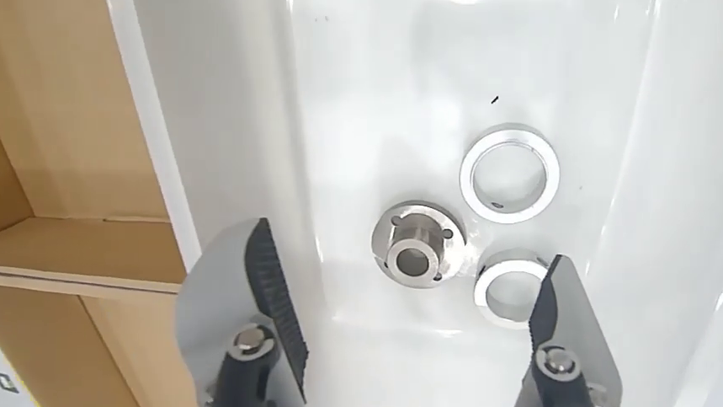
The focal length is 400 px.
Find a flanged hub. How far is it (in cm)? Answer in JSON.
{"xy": [421, 241], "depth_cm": 21.8}
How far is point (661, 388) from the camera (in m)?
0.266
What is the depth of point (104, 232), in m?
0.268
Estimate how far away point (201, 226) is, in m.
0.157
